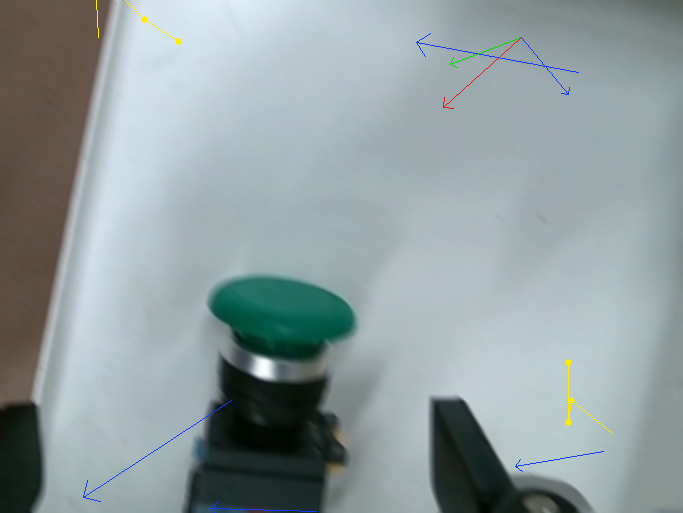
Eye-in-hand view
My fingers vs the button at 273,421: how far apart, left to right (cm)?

right by 0.9 centimetres

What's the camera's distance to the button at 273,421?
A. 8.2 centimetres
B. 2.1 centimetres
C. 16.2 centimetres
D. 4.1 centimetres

C

